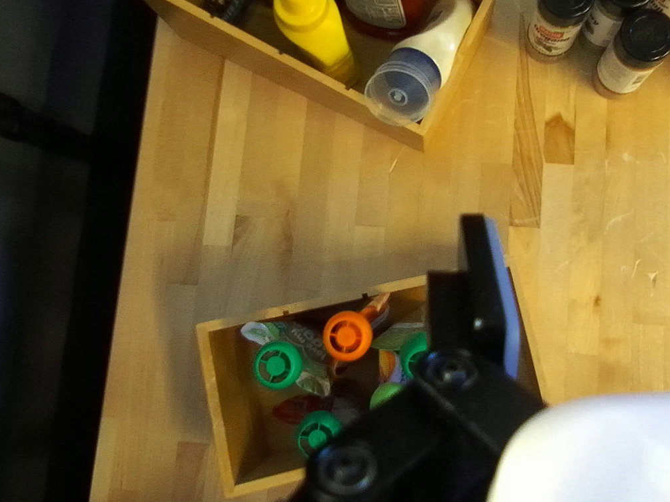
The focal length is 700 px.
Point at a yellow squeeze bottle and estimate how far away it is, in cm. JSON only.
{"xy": [309, 19], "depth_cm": 52.3}
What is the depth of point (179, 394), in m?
0.626
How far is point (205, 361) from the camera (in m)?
0.516
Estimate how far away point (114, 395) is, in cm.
63.0
